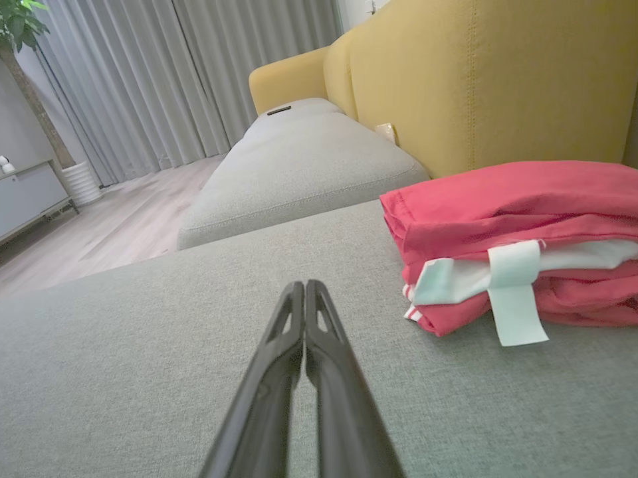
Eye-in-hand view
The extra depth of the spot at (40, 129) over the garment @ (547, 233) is 107.9 inches.
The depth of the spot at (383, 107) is 41.4 inches.
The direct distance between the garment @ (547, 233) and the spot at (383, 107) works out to 37.6 inches.
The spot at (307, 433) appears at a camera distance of 6.7 inches.
